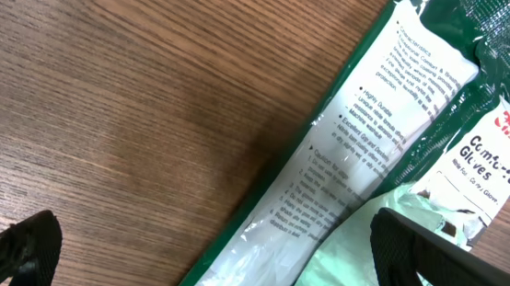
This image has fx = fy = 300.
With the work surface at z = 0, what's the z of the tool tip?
Approx. 1.8 in
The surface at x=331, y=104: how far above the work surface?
Approx. 0.0 in
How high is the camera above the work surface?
Approx. 5.2 in
